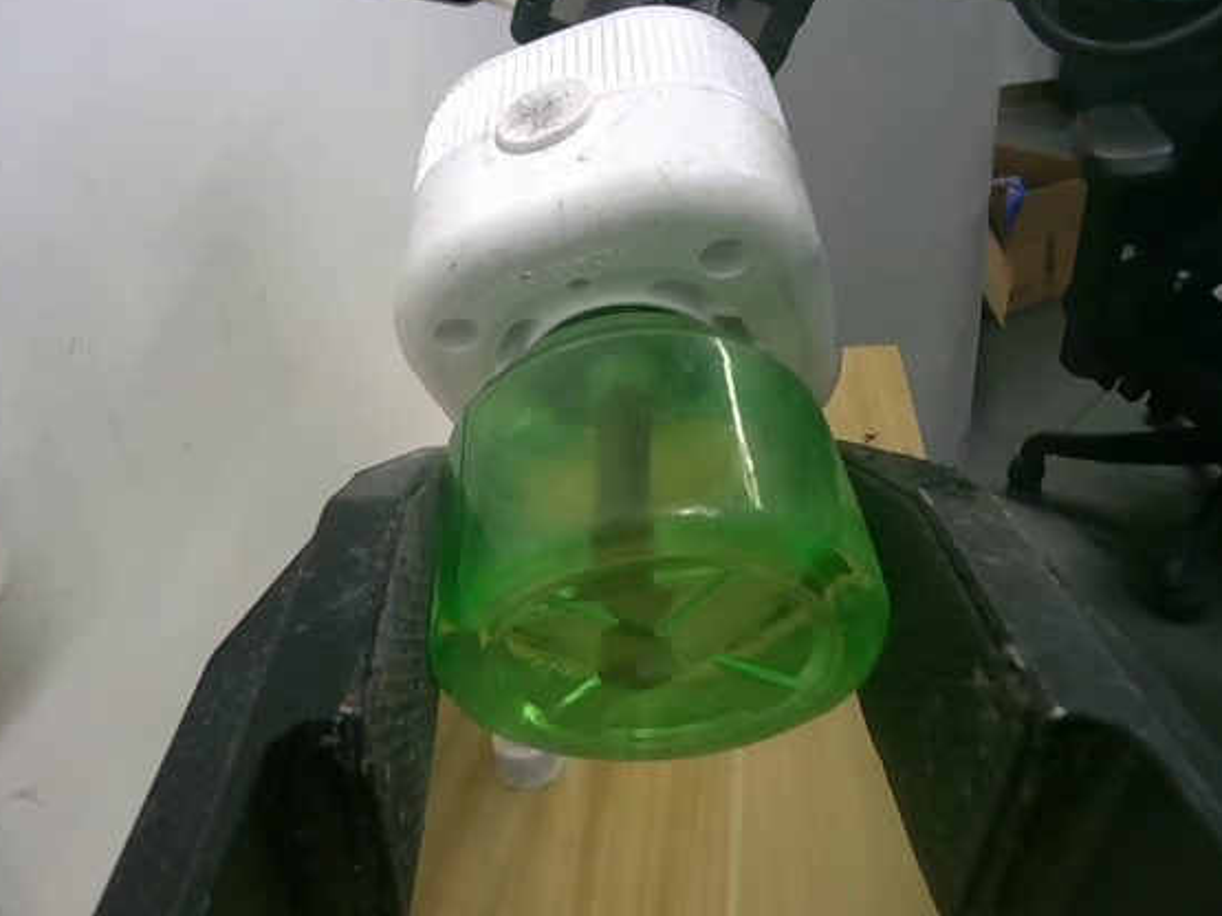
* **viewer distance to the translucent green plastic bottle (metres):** 0.075
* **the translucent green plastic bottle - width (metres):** 0.039
